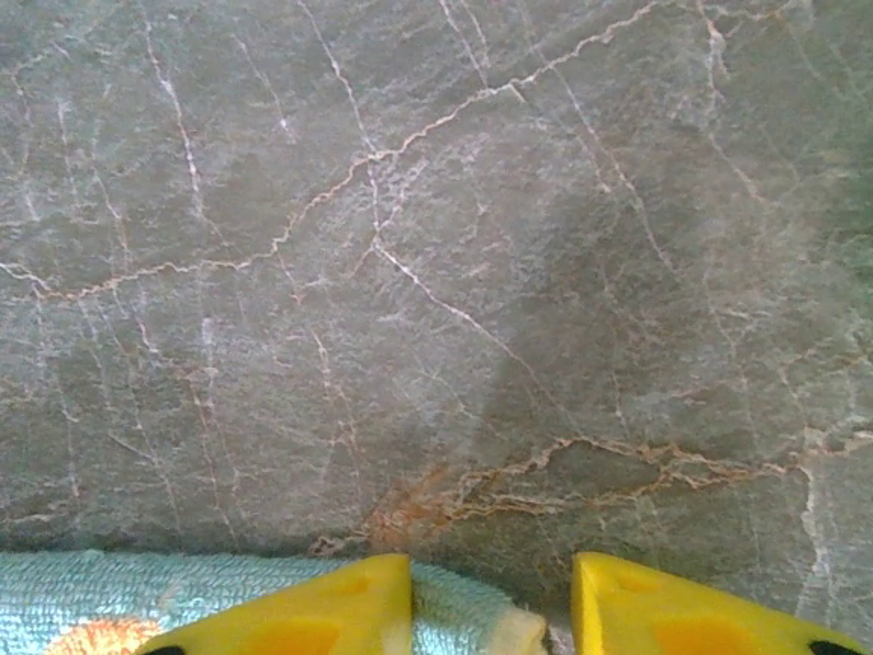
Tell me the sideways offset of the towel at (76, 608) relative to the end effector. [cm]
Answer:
7.0 cm to the left.
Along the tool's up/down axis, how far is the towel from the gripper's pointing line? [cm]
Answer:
0.9 cm down.
